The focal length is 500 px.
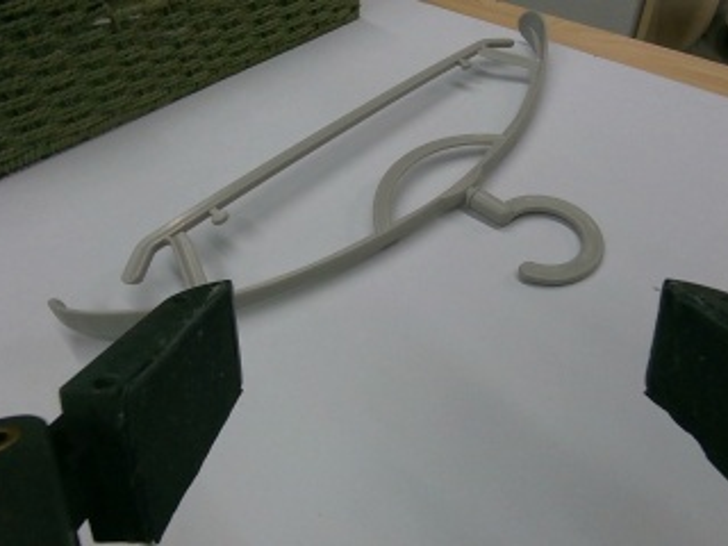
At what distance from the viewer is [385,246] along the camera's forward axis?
0.278 meters

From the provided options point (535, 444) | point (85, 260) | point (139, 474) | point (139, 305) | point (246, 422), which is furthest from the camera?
point (85, 260)

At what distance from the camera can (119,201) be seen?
1.101ft

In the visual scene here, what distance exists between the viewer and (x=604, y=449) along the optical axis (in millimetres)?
190

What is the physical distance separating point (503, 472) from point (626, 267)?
0.130 meters

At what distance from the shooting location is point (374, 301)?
25.4cm

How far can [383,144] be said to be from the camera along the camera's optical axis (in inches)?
13.61

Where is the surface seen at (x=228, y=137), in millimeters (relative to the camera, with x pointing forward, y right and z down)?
(374, -99, -100)

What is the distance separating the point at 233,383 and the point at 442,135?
0.957 feet

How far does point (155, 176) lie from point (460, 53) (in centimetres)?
24.7

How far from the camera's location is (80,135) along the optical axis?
382 millimetres

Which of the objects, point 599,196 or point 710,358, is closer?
point 710,358

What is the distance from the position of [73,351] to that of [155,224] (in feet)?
0.306

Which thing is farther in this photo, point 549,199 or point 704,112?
point 704,112

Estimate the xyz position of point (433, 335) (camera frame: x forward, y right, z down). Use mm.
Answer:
(236, 34, 30)

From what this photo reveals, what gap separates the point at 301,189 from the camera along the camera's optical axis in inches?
12.68

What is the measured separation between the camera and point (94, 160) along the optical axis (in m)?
0.372

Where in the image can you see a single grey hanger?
[419,194]
